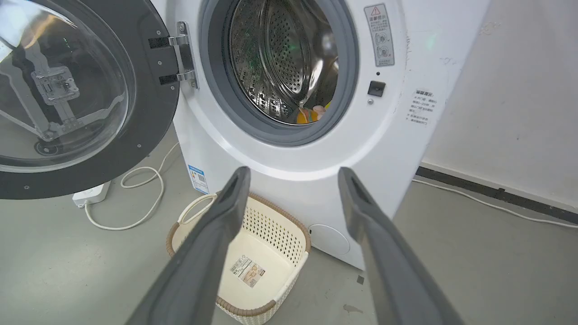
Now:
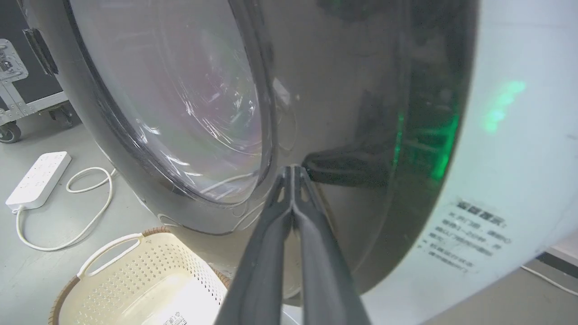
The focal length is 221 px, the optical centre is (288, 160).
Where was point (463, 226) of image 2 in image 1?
[420, 101]
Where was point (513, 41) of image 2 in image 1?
[420, 36]
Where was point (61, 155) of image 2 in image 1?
hidden
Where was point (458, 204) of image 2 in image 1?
[416, 92]
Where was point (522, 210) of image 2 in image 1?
[435, 87]
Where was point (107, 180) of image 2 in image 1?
[156, 176]
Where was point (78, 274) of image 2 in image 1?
[178, 221]
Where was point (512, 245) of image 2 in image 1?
[437, 103]
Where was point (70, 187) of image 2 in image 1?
[124, 183]
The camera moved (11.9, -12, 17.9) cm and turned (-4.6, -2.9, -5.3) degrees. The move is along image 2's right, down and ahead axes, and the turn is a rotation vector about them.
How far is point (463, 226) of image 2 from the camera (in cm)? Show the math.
Match in image 1: (420, 101)
Lens distortion: too large to triangulate
Estimated depth ~ 10.6 cm
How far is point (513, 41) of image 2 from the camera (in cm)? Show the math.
Match in image 1: (420, 36)
Lens distortion: too large to triangulate
Estimated depth ~ 6.5 cm
